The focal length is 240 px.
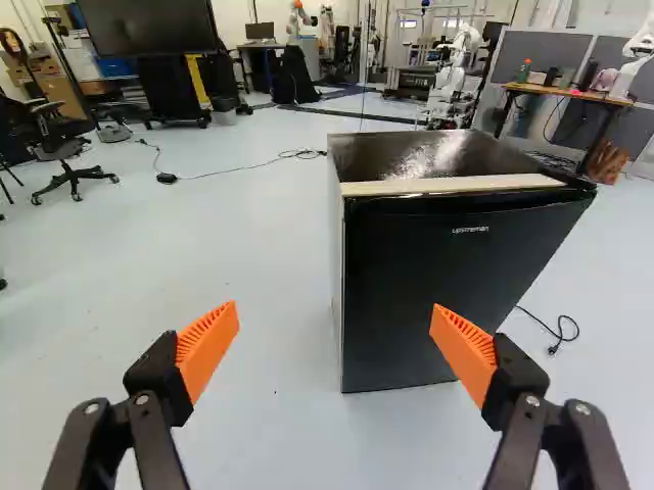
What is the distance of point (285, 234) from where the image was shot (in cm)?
172.5

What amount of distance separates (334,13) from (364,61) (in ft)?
4.22

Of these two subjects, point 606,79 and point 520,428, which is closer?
point 520,428

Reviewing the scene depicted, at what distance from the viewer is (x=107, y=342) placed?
106.3 centimetres

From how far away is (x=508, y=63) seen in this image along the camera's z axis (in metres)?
2.59

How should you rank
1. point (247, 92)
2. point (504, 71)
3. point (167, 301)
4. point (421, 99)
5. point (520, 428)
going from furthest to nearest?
point (247, 92), point (421, 99), point (504, 71), point (167, 301), point (520, 428)

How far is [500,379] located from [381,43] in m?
8.50

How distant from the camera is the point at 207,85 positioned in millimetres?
4179

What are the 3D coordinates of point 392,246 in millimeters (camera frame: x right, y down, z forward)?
(108, -16, 468)

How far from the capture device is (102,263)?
4.846 ft

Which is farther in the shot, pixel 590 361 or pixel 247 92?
pixel 247 92

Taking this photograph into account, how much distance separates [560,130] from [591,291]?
2.35m

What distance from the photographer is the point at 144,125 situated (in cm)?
430.4

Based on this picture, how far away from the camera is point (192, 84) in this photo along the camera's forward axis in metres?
3.71

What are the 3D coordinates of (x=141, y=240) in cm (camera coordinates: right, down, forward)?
(-134.5, -10.2, 166.9)

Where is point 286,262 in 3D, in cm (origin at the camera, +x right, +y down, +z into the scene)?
(-30.4, 4.7, 148.4)

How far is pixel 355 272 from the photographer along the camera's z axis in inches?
19.93

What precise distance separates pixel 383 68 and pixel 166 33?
5.44 meters

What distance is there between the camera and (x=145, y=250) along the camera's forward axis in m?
1.58

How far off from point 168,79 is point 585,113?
532.1 cm

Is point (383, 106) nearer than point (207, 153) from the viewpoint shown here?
No

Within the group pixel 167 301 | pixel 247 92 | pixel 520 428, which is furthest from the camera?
pixel 247 92

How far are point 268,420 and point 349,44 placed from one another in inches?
329.60
